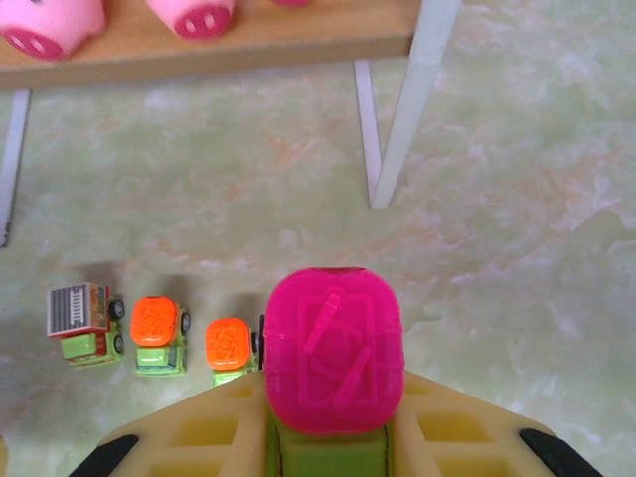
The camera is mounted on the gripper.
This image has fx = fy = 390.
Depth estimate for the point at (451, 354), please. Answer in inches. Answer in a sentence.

Its depth is about 10.0 inches.

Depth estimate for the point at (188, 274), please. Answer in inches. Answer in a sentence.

Its depth is about 10.8 inches.

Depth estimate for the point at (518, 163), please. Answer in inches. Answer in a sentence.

Its depth is about 11.5 inches.

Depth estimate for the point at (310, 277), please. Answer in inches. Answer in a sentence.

Its depth is about 2.8 inches.

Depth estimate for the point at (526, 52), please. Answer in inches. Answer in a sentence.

Its depth is about 12.7 inches.

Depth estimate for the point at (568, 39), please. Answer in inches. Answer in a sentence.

Its depth is about 12.8 inches.

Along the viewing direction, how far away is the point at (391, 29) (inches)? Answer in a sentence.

The depth is 5.2 inches.

